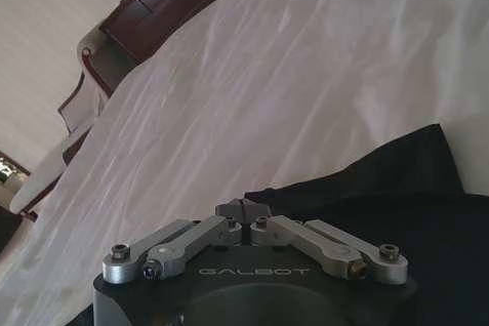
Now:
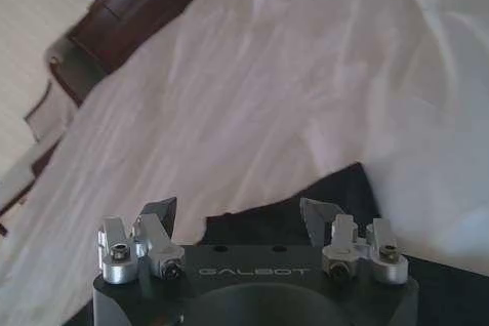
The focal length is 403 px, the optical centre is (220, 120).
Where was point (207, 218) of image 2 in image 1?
[247, 194]
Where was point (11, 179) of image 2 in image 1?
[45, 169]
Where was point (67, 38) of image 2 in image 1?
[99, 30]
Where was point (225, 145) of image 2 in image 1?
[264, 120]
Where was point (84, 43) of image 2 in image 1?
[116, 35]
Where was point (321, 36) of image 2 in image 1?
[372, 2]
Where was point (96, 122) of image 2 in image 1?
[128, 108]
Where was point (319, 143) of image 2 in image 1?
[375, 111]
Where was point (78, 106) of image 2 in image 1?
[109, 96]
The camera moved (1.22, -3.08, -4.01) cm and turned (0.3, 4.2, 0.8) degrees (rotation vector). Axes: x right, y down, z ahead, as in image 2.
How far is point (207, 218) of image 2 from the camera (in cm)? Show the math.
In image 1: (247, 194)
Lens distortion: small
Without the rotation = (247, 194) rotated by (-0.3, -4.2, -0.8) degrees = (218, 196)
Shift in y = 196 − 218 = -22 px
Pixels from centre = 196 − 120 = 76 px
Depth = (focal length × move down − pixels from centre × move ahead) ÷ shift = (403 × (-3.08) − 76 × (-4.01)) ÷ (-22) = (-1241.24 − (-304.76)) ÷ (-22) = -936.48 ÷ (-22) = 42.6 cm
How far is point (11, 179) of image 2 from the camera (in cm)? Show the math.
In image 1: (45, 169)
Lens distortion: small
Without the rotation = (45, 169) rotated by (-0.3, -4.2, -0.8) degrees = (9, 176)
Shift in y = 176 − 179 = -3 px, too small to triangulate
Estimated depth ≈ 360.5 cm
